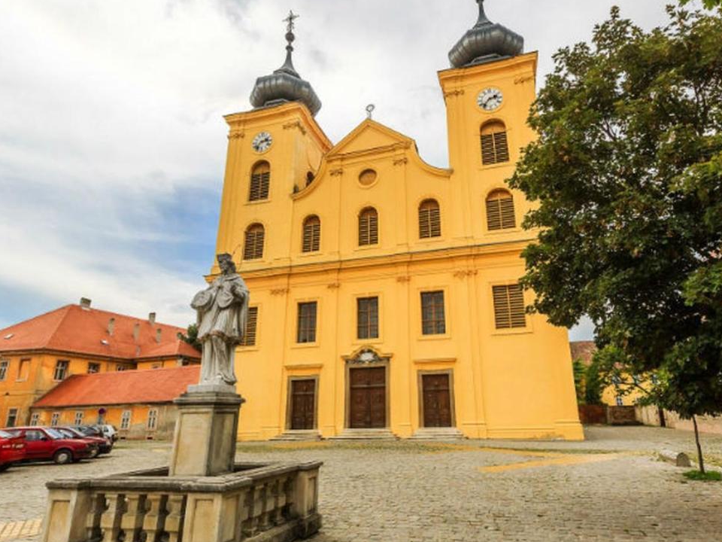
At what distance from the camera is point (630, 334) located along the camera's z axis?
5.88m

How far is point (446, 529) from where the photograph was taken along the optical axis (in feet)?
18.5

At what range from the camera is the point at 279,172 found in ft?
88.7

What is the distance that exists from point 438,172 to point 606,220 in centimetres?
1740

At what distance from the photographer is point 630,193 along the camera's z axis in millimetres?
6260

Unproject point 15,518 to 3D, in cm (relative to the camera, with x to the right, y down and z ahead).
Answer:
(-545, 394, 769)

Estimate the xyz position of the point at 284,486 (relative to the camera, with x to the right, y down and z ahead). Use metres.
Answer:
(-0.92, 2.66, 5.62)

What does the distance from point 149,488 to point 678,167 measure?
25.6ft

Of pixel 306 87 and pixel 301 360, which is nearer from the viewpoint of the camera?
pixel 301 360

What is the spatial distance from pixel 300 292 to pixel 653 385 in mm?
18888

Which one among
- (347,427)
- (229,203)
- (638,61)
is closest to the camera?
(638,61)

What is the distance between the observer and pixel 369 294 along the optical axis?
73.5 ft

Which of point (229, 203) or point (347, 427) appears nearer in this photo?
point (347, 427)

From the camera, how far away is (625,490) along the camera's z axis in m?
7.67

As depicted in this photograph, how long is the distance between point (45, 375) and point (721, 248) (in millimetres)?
40995

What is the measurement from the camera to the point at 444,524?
19.3ft

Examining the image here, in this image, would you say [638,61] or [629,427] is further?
[629,427]

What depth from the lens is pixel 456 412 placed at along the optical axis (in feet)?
63.8

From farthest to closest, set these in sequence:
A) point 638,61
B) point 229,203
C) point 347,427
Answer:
point 229,203, point 347,427, point 638,61

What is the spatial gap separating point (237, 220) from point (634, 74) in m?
22.7

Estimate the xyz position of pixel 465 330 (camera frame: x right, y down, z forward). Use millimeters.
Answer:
(4800, 2742, 20175)

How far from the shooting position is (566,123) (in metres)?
7.43

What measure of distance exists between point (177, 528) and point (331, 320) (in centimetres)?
1821
